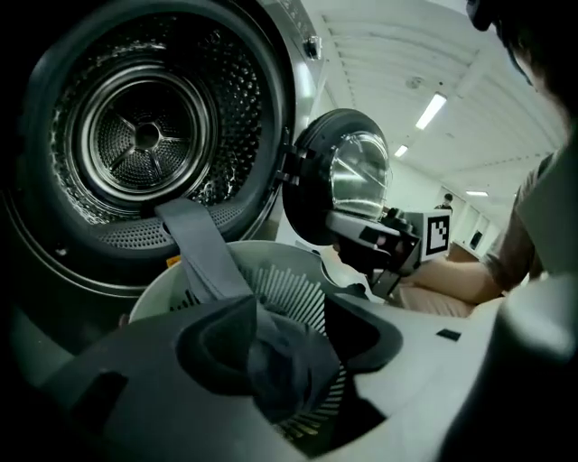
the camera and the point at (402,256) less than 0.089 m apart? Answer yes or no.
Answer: no
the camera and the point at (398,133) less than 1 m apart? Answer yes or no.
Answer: no
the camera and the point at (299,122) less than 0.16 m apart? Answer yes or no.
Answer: no
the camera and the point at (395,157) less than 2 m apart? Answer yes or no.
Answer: no
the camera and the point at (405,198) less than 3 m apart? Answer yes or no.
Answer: no
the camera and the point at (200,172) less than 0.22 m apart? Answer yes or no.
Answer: no
